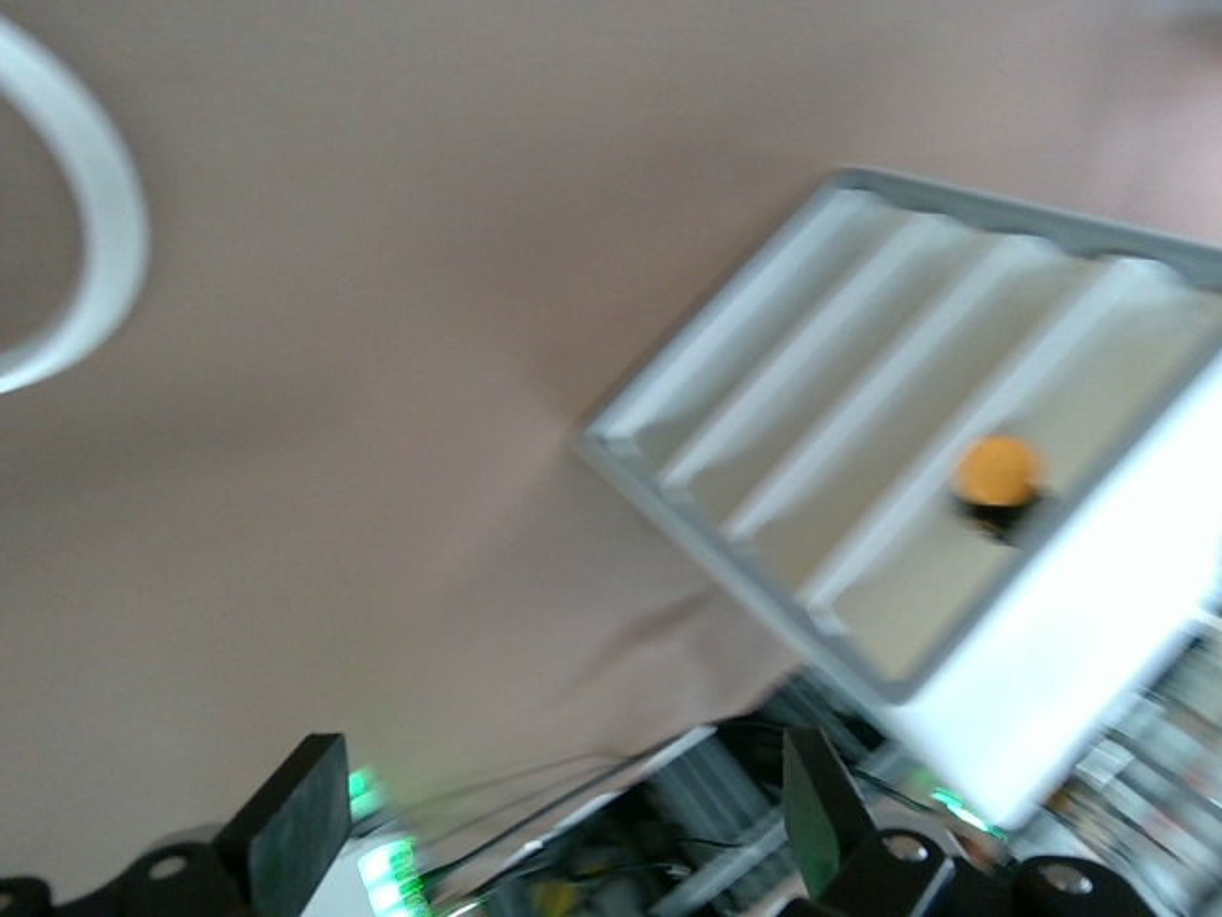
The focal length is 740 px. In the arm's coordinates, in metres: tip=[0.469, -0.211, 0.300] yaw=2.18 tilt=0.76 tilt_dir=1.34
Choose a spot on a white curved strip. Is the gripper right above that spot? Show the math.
White curved strip: at (41, 86)
Spot straight below the gripper: (266, 294)
Gap right in the image: about -0.057 m
Gap up in the image: about 0.102 m
Image right, in the arm's axes = (cos(yaw), sin(yaw)) = (cos(2.18), sin(2.18)) = (-0.572, 0.820)
Image up, in the arm's axes = (-sin(yaw), cos(yaw)) = (-0.820, -0.572)
Move = gap right * image right + gap up * image up = -0.057 * (-0.572, 0.820) + 0.102 * (-0.820, -0.572) = (-0.051, -0.105) m
Target = tip + move = (0.469, -0.211) + (-0.051, -0.105) = (0.418, -0.316) m
Distance to move = sqrt((-0.051)^2 + (-0.105)^2) = 0.117 m
Lined up (within 0.02 m)? 0.117 >= 0.02, so no
